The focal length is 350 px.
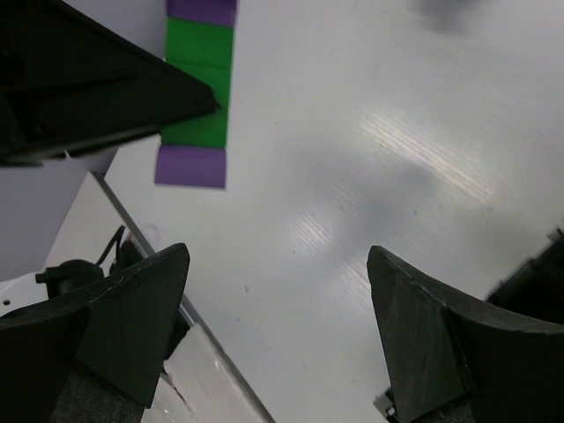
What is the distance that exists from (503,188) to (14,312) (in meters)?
0.329

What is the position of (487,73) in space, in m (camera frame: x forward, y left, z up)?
(0.310, -0.180, 0.123)

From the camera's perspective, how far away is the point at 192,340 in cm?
46.9

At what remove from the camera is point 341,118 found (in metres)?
0.386

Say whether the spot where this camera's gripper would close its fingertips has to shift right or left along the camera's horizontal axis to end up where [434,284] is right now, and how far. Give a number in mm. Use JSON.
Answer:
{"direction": "right", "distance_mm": 47}

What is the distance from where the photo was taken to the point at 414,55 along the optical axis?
0.349 m

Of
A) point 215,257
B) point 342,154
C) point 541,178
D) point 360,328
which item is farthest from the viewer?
point 215,257

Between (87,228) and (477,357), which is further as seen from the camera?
(87,228)

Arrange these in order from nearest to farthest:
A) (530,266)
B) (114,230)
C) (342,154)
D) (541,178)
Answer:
(530,266)
(541,178)
(342,154)
(114,230)

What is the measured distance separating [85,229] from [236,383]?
0.430 metres

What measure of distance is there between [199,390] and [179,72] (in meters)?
0.428

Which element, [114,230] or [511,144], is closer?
[511,144]

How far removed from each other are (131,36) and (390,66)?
45.6 centimetres

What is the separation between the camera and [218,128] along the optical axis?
0.561 feet

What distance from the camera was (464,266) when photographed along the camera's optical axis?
30.2cm

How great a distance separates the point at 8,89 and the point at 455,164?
0.319 m

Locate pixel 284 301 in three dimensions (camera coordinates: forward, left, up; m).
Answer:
(0.401, 0.006, -0.107)

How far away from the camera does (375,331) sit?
13.33 inches

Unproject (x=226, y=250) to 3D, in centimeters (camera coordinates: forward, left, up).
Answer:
(45.9, 8.2, -5.5)

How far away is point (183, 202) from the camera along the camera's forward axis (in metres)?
0.517

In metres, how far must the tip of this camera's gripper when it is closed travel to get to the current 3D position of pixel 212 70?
0.094

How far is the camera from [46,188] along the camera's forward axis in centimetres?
63.6

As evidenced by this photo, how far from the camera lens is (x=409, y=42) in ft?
1.159

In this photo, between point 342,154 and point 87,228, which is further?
point 87,228

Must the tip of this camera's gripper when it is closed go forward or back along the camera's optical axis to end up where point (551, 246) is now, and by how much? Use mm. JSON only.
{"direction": "forward", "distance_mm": 58}

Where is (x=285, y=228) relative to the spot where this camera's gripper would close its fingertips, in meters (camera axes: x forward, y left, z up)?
(0.262, -0.002, -0.004)

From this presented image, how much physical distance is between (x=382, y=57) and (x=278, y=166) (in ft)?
0.554
